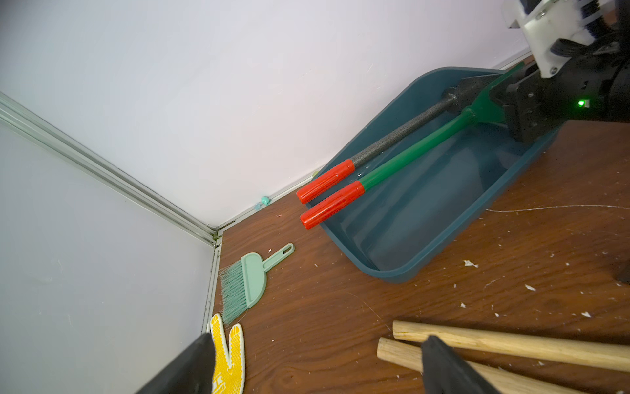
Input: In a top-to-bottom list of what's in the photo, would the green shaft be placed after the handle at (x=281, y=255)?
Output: No
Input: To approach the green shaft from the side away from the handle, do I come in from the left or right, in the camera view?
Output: Right
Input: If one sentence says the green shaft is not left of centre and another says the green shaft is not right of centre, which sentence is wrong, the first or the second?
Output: The second
